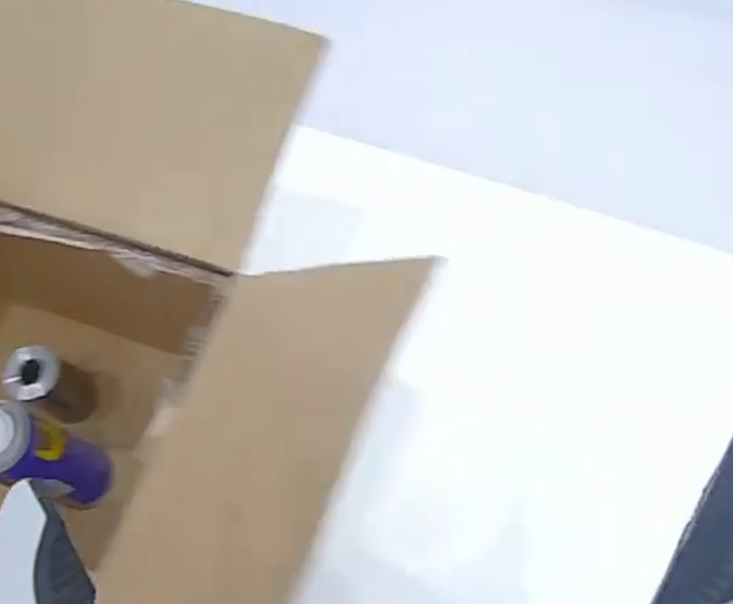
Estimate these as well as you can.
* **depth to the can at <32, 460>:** 0.379 metres.
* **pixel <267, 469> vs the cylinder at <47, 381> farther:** The cylinder at <47, 381>.
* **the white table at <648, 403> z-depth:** 0.410 metres.
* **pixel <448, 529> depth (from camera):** 0.393 metres.
